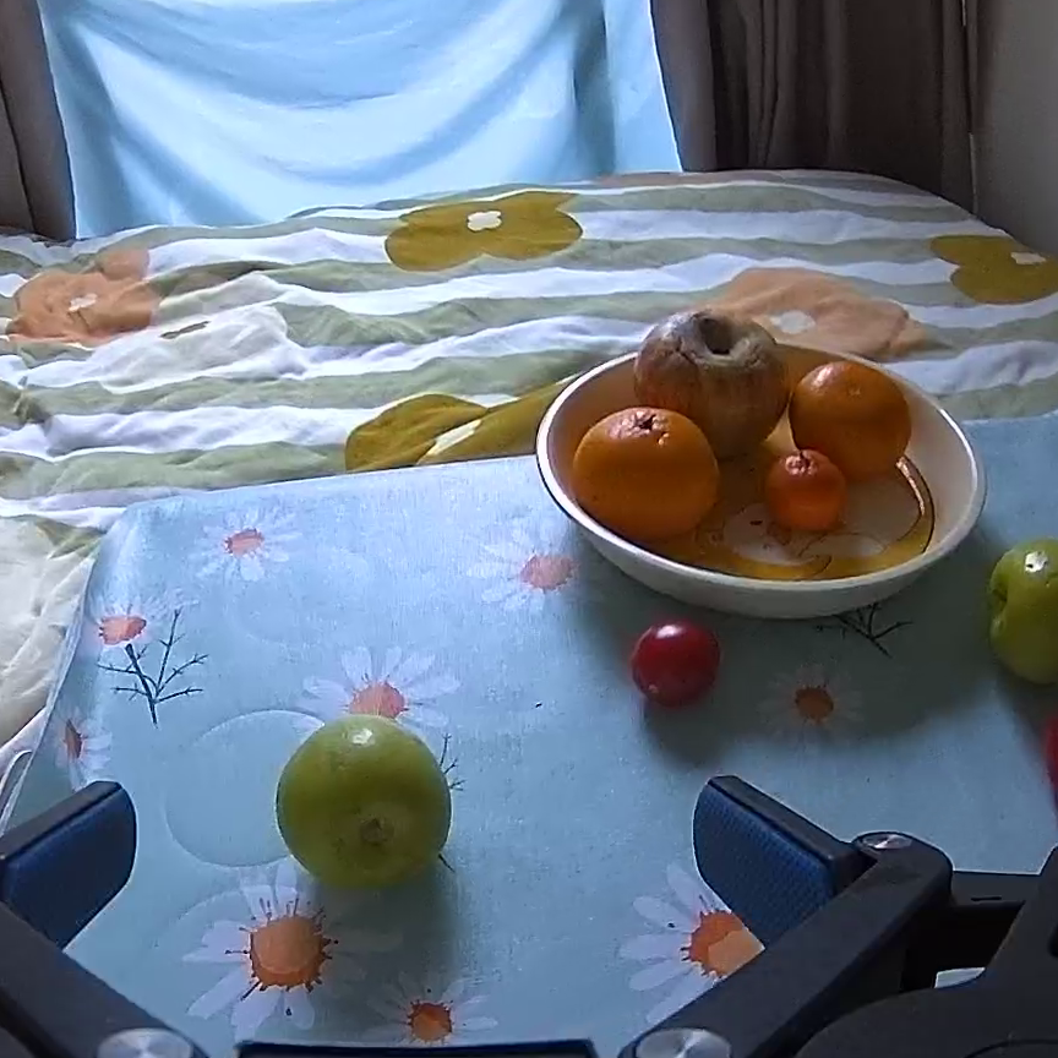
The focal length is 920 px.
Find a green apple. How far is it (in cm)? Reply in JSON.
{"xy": [364, 797], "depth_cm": 25.8}
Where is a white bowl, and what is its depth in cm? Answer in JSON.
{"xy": [942, 456], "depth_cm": 36.5}
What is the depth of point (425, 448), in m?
0.800
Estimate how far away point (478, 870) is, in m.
0.279
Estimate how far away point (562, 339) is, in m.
0.927
